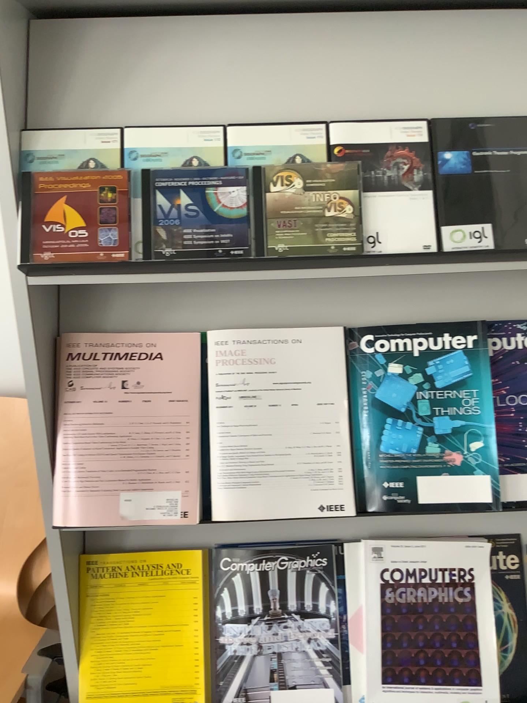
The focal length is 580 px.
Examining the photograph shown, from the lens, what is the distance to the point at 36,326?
2.70 ft

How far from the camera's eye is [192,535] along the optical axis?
1.00 meters

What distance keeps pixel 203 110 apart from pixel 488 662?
37.7 inches

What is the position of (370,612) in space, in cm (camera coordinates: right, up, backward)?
(18, -44, -95)

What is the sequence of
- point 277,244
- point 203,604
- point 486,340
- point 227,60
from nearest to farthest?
point 277,244 < point 227,60 < point 486,340 < point 203,604

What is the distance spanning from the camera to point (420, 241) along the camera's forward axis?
2.52 ft

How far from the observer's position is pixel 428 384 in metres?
0.87

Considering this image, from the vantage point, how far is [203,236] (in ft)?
2.47

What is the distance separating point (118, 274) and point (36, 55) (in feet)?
1.10

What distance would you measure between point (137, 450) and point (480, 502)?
50 centimetres

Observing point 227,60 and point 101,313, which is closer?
point 227,60

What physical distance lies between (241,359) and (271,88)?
38cm

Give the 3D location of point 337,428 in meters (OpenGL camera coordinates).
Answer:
(0.11, -0.12, -0.85)

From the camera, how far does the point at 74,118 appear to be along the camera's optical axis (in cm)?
80

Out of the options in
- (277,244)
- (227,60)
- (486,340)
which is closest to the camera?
(277,244)

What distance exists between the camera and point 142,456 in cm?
84

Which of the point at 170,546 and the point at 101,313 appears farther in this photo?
the point at 170,546

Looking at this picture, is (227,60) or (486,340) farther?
(486,340)

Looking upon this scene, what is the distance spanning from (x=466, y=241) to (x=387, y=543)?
51cm

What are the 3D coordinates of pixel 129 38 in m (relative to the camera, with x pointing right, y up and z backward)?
(-0.19, 0.43, -0.82)

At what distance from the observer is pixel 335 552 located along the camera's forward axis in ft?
3.19

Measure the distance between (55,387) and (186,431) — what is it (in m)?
0.21

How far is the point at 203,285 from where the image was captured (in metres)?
0.91
